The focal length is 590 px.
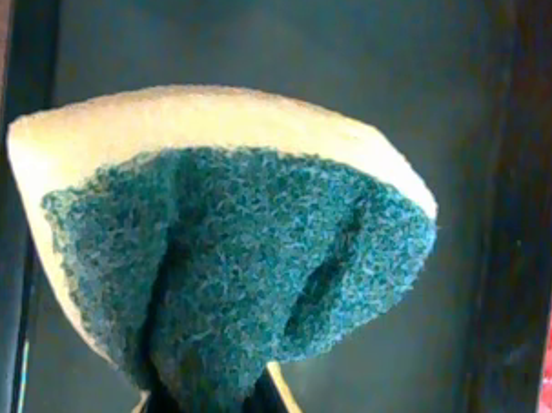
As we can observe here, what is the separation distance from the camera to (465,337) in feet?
0.797

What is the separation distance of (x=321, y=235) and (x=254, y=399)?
23 mm

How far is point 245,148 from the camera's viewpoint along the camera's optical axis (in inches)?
2.86

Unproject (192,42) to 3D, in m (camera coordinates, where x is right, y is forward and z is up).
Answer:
(-0.031, 0.216, 0.061)

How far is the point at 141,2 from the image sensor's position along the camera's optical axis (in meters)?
0.211

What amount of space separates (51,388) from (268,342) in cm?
16.9

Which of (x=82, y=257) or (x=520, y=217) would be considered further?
(x=520, y=217)

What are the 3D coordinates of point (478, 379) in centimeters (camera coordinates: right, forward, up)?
(7.7, 23.9, -6.6)

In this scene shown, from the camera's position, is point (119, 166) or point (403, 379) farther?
point (403, 379)

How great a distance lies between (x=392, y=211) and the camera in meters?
0.081

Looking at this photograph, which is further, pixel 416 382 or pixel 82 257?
pixel 416 382

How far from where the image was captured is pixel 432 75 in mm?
233

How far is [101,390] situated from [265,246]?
0.172 m

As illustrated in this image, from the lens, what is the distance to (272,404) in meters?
0.076

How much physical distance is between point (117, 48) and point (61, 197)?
15.5 centimetres

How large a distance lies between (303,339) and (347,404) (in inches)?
6.55

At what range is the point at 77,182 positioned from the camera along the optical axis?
70 mm

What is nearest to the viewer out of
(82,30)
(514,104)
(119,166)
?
(119,166)

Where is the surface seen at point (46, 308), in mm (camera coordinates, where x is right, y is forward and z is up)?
(-85, 214, -38)

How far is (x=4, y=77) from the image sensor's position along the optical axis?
6.82 inches

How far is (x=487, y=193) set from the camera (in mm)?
239

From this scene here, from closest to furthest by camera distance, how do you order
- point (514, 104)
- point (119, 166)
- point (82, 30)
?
point (119, 166) → point (82, 30) → point (514, 104)

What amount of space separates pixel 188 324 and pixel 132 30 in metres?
0.162
